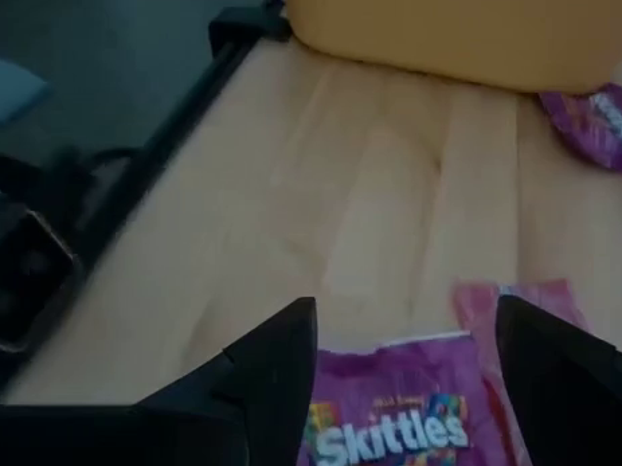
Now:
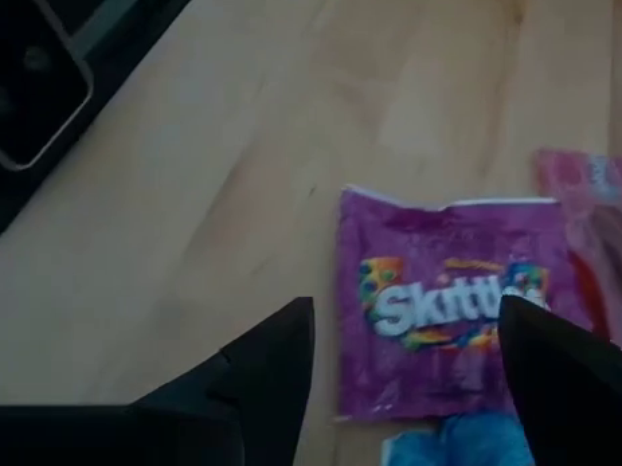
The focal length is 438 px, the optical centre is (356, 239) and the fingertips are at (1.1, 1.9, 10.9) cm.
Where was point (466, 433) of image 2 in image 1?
out of view
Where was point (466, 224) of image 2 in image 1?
[394, 363]
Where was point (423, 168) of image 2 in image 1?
[359, 311]
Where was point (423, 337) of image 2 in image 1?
out of view
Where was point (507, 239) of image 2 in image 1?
[427, 373]
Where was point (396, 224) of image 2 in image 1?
[334, 371]
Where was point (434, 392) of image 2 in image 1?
out of view
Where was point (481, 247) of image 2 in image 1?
[406, 384]
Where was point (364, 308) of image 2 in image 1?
[308, 449]
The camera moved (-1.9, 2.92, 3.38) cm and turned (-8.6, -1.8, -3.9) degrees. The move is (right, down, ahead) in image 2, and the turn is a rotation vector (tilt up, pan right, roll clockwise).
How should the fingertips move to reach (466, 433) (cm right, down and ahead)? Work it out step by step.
In image 1: out of view, so can't triangulate
Depth ≈ 11.5 cm
Right of the camera = (x - centre x) * depth / focal length = (466 - 356) * 11.5 / 438 = 2.9 cm
Down from the camera = (y - centre y) * depth / focal length = (433 - 239) * 11.5 / 438 = 5.1 cm
From the fingertips = (right, down, depth) - fingertips = (2.9, 5.1, 11.5) - (1.1, 1.9, 10.9) = (1.8, 3.2, 0.6) cm
Between the fingers? no
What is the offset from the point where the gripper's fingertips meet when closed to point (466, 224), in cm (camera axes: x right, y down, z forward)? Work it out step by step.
In image 1: (394, 363)
Lens distortion: small
Without the rotation = (394, 363) rotated by (8.6, 1.8, 3.9) degrees = (400, 297)
Parallax in y = 297 - 224 = 73 px
Pixels from centre = 297 - 239 = 58 px
Depth = (focal length * move down - pixels from centre * move ahead) / parallax = (438 * 2.92 - 58 * 3.38) / 73 = (1278.96 - 196.04) / 73 = 1082.92 / 73 = 14.8 cm
Right of the camera = (x - centre x) * depth / focal length = (466 - 356) * 14.8 / 438 = 3.7 cm
Down from the camera = (y - centre y) * depth / focal length = (224 - 239) * 14.8 / 438 = -0.5 cm
From the fingertips = (right, down, depth) - fingertips = (3.7, -0.5, 14.8) - (1.1, 1.9, 10.9) = (2.6, -2.4, 3.9) cm
Between the fingers? no
